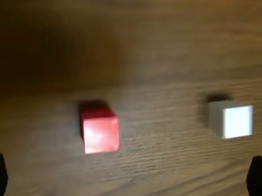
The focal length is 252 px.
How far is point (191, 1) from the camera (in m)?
0.210
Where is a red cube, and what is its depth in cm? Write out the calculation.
Position in the image: (100, 128)
Edges: (98, 108), (102, 151)
Size in pixels = √((102 - 98)² + (151 - 108)²) = 43 px
Real size ≈ 3.2 cm
Distance from the camera = focal length · real size / size in pixels = 252 · 3.2 / 43 = 18.8 cm
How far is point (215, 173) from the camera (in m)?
0.230
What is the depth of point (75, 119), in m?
0.200
